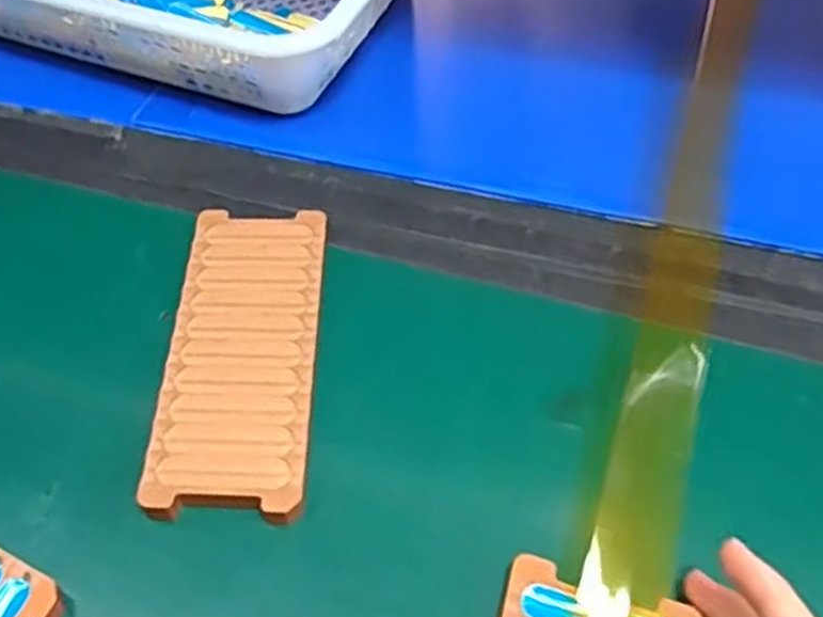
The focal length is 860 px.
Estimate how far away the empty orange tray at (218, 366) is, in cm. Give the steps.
Edges: (242, 216), (216, 503)
Actual span ≈ 15.0 cm
Span in the image = √((242 - 216)² + (503 - 216)²) = 288 px
Depth = focal length · actual span / span in the image = 860 · 15.0 / 288 = 44.8 cm
